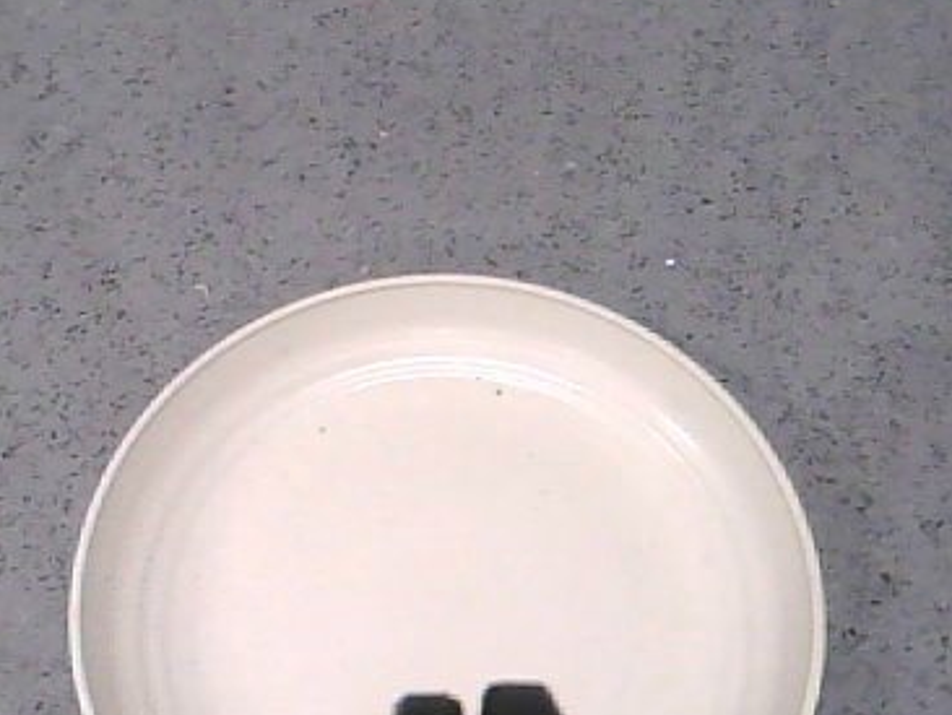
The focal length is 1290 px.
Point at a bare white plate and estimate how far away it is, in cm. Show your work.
Pixel: (420, 482)
Edge pixels: (71, 618), (815, 561)
Apparent size = √((815 − 71)² + (618 − 561)²) = 746 px
Real size ≈ 19.3 cm
Depth = focal length × real size ÷ apparent size = 1290 × 19.3 ÷ 746 = 33.4 cm
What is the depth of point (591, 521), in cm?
36.6
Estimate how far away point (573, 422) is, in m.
0.381
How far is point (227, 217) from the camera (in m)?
0.430
